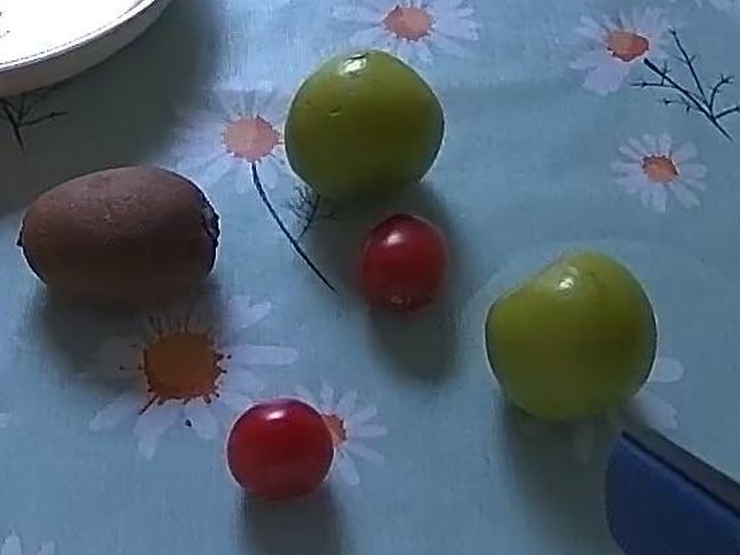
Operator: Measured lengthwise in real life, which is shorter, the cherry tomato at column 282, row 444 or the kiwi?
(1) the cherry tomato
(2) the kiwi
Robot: 1
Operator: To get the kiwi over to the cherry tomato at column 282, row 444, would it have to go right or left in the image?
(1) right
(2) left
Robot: 1
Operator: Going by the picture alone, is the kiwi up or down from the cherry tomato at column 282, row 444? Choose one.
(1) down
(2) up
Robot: 2
